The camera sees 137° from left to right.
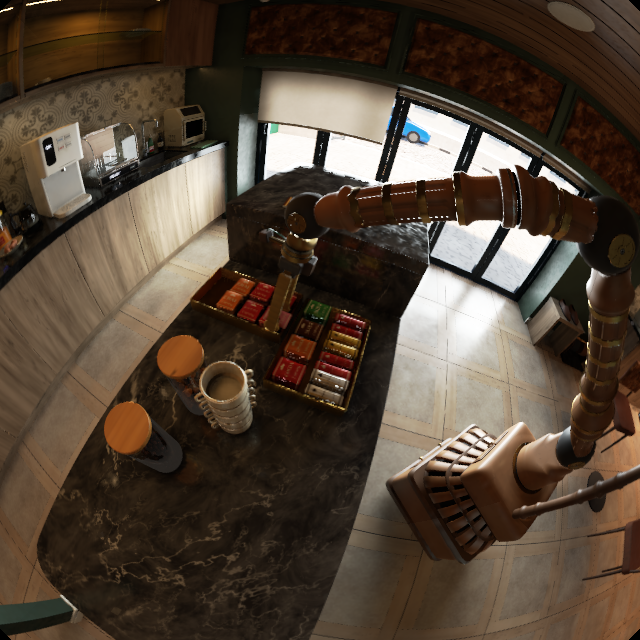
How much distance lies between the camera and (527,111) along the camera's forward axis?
1102 mm

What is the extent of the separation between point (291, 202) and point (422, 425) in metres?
1.521

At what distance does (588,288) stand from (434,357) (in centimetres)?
164.5

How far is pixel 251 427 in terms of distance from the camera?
2.137 ft

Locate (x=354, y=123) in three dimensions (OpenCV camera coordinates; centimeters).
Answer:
(30.8, -175.2, 193.1)

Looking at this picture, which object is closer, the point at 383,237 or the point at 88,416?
the point at 383,237

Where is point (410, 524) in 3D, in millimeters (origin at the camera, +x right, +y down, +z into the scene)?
(460, 1041, 1032)

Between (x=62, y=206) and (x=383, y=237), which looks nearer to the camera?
(x=383, y=237)

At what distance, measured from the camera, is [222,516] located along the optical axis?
0.484 m

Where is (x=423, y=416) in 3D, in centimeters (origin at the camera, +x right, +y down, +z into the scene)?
(65.8, 61.4, 154.3)

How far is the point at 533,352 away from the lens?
2.103 m

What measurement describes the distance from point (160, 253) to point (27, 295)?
3.902 feet

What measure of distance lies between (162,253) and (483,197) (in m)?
2.273

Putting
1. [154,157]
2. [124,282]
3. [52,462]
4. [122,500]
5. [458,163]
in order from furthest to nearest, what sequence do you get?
[458,163], [154,157], [124,282], [52,462], [122,500]

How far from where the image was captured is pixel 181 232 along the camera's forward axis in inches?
81.21

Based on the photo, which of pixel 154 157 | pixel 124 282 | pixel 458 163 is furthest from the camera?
pixel 458 163

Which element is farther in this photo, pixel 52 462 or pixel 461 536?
pixel 52 462

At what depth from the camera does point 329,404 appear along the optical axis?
0.680 m

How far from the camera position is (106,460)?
0.487 metres

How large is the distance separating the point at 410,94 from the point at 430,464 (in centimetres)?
259.5

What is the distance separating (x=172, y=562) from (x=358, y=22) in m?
2.859

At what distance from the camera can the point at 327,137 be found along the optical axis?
2.151m

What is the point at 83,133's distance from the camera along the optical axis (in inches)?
41.25
